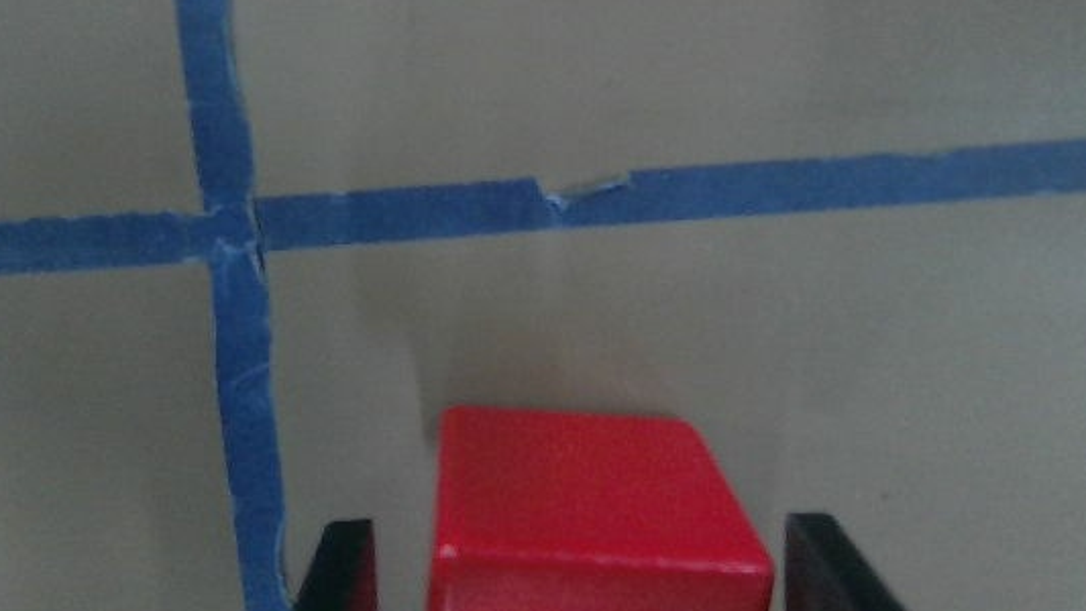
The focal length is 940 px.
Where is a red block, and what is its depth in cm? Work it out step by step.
Position in the image: (604, 579)
Endpoints: (434, 556), (770, 575)
Span in pixels = √((770 − 434)² + (575 − 556)²) = 337 px
True span ≈ 4.8 cm
Depth = focal length × true span ÷ span in pixels = 940 × 4.8 ÷ 337 = 13.4 cm
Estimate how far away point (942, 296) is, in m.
0.178
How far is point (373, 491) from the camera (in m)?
0.182
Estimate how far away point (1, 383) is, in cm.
17.3
